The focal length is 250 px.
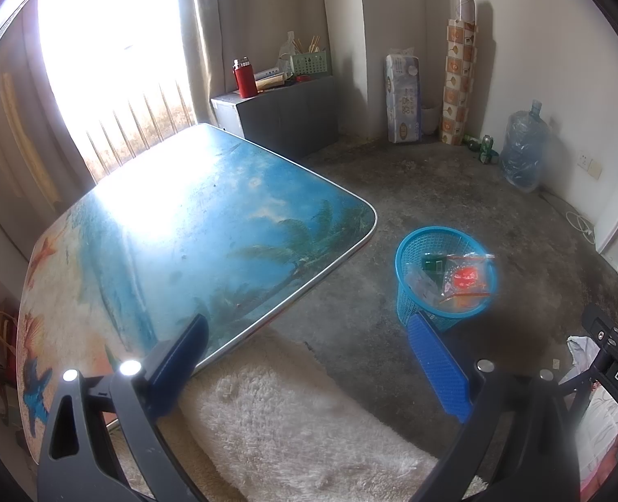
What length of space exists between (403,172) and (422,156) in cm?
22.5

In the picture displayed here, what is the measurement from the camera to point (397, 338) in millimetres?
648

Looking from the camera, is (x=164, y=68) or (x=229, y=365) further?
(x=164, y=68)

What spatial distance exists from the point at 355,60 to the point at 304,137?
54.3cm

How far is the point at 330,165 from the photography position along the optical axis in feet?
3.979

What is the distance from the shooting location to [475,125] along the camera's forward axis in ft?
3.954

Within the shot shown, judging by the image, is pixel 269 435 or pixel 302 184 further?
pixel 302 184

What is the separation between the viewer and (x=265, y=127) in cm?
104.8

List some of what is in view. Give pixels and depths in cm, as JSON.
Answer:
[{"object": "blue basket", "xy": [414, 297], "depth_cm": 47.6}, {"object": "table", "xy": [210, 215], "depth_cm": 29.9}, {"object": "wrappers", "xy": [462, 278], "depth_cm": 50.6}, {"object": "white rug", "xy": [299, 426], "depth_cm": 15.6}]

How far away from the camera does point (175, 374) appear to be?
0.070 metres

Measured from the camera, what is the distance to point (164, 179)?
1.273 feet

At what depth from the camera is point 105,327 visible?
0.205 m

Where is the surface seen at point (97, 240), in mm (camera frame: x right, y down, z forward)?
(-355, -16, 311)

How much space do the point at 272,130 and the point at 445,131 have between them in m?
1.046

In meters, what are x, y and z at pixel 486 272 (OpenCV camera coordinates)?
(0.415, 0.054, 0.479)

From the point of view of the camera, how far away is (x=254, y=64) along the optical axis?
106.0 centimetres

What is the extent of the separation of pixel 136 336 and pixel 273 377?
145 millimetres

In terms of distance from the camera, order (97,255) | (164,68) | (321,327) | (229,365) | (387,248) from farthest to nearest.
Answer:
(164,68), (387,248), (321,327), (97,255), (229,365)
